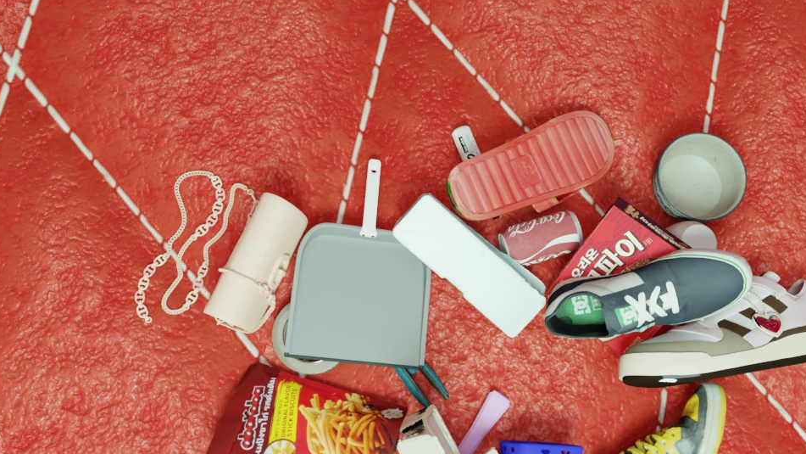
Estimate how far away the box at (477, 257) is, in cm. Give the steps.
Edges: (409, 208), (534, 317)
Physical size ~ 19.7 cm
Size in pixels = sqrt((534 - 409)**2 + (317 - 208)**2) = 166 px
Focal length ~ 780 px
Distance = focal length * physical size / size in pixels = 780 * 19.7 / 166 = 92.6 cm
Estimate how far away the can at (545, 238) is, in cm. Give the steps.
Edges: (500, 249), (581, 225)
Physical size ~ 10.5 cm
Size in pixels = sqrt((581 - 500)**2 + (249 - 225)**2) = 84 px
Distance = focal length * physical size / size in pixels = 780 * 10.5 / 84 = 97.5 cm
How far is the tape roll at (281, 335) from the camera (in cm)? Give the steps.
Edges: (279, 311), (330, 371)
Physical size ~ 9.4 cm
Size in pixels = sqrt((330 - 279)**2 + (371 - 311)**2) = 79 px
Distance = focal length * physical size / size in pixels = 780 * 9.4 / 79 = 92.8 cm
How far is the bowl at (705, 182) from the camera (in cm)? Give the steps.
Edges: (653, 178), (746, 178)
Physical size ~ 12.0 cm
Size in pixels = 746 - 653 = 93 px
Distance = focal length * physical size / size in pixels = 780 * 12.0 / 93 = 100.6 cm
